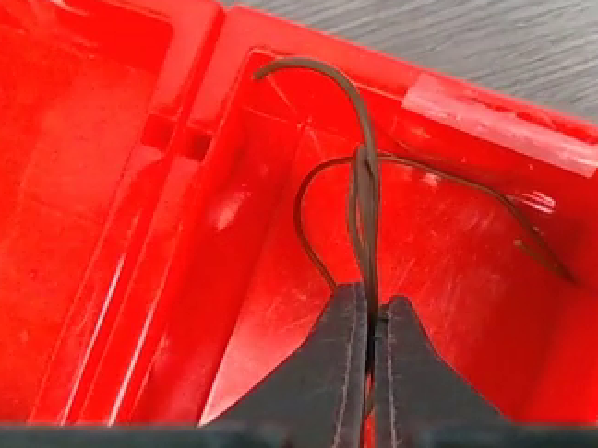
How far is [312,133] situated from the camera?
24.3 centimetres

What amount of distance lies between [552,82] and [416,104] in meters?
0.099

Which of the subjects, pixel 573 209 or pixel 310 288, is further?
pixel 310 288

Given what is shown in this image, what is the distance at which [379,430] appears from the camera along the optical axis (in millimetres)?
81

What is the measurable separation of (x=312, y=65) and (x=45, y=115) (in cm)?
12.9

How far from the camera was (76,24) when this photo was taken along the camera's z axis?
0.658 feet

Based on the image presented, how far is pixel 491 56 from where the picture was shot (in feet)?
0.789

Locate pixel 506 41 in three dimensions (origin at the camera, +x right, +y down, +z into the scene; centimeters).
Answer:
(7.1, -6.3, 24.0)

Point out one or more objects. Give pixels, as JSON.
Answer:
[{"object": "thin dark strand", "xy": [366, 177]}]

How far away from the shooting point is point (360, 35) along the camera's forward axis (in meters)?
0.249

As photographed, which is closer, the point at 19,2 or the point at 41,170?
the point at 19,2

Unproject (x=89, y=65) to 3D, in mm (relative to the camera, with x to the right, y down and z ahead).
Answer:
(-72, -55, 259)

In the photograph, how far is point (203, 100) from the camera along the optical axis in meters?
0.173

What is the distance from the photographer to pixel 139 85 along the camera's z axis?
0.836 ft

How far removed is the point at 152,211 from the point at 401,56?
4.52 inches

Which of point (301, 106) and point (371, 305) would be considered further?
point (301, 106)

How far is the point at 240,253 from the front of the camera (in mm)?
221

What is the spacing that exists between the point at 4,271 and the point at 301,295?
0.338 ft
